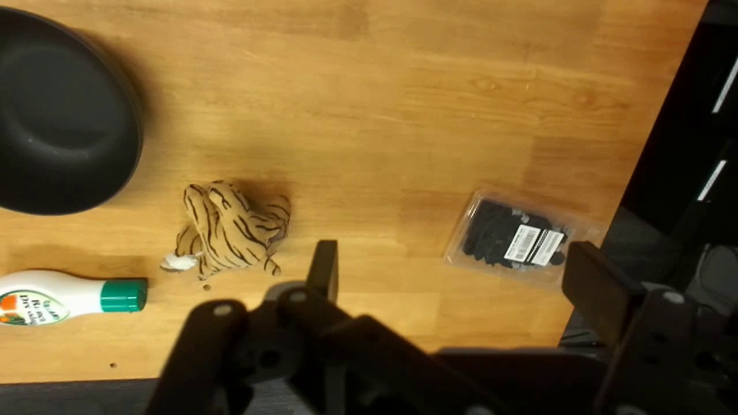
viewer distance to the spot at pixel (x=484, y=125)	46.5 centimetres
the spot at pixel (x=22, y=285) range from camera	44.2 centimetres
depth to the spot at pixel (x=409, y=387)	7.6 centimetres
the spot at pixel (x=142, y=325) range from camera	52.6 centimetres
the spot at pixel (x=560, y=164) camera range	50.2 centimetres
